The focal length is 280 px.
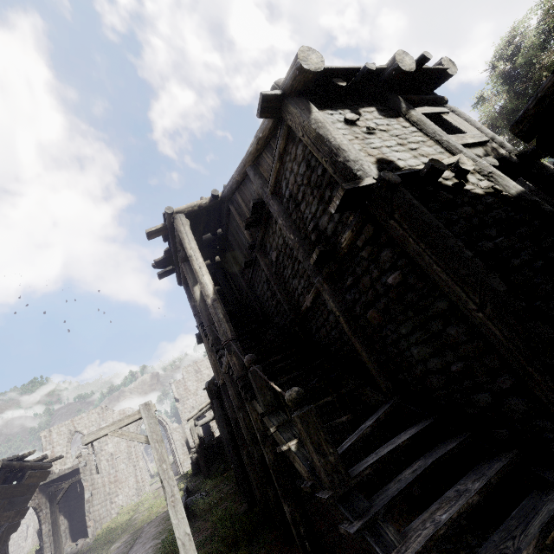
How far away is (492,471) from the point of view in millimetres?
3328

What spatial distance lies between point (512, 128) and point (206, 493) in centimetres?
2309

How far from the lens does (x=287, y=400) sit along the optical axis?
410 centimetres

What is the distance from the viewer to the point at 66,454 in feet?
94.6

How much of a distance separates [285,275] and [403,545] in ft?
20.3

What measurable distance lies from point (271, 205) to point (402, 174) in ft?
12.1

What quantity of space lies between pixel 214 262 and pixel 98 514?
27.0 m

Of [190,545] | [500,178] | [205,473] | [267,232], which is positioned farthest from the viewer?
[205,473]

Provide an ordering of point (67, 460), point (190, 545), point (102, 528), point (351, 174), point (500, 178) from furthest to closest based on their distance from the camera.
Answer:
point (67, 460) → point (102, 528) → point (190, 545) → point (500, 178) → point (351, 174)

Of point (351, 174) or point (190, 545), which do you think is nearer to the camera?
point (351, 174)

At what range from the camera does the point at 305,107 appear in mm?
5223

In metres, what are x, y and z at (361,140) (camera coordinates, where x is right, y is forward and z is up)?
(1.57, 5.16, 2.54)

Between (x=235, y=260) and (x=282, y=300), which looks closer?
(x=282, y=300)

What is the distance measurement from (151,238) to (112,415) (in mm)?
30985

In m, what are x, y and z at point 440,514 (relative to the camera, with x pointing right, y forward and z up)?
(1.82, 3.09, -2.65)

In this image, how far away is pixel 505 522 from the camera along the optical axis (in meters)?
3.01

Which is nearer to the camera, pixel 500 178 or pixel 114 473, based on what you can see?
pixel 500 178

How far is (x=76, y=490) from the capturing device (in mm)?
27578

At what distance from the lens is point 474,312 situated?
339 cm

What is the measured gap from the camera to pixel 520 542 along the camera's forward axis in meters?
2.70

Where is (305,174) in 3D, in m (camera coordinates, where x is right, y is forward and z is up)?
(0.61, 5.84, 2.16)

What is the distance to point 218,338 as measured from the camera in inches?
394

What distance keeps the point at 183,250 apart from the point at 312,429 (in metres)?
8.63
